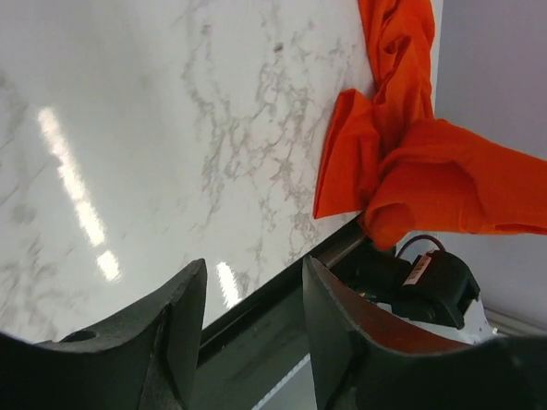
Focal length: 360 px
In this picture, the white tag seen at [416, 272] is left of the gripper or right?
Right
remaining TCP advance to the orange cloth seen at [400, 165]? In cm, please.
Approx. 23.7 cm
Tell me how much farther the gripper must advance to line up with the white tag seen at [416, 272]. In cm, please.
Approx. 15.3 cm
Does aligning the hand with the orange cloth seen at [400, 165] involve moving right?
Yes
